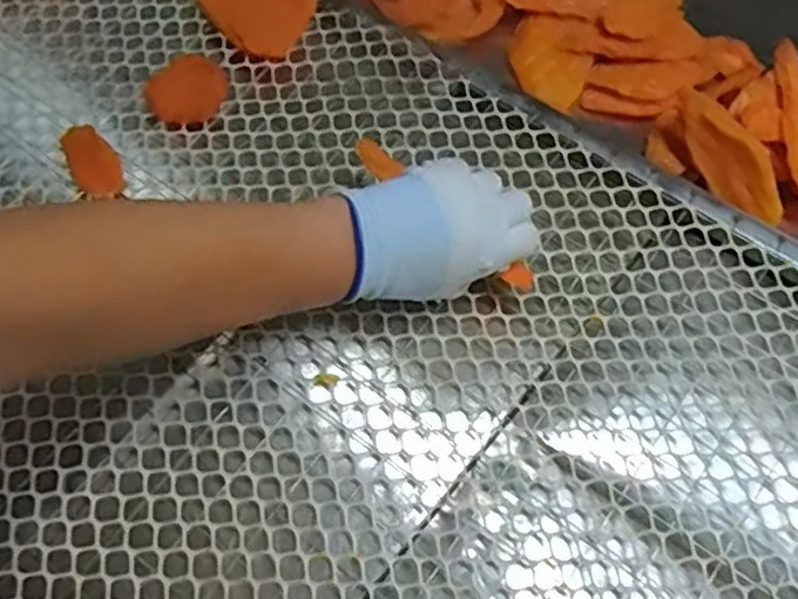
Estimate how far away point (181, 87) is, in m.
0.591
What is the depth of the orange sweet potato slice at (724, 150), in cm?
53.8
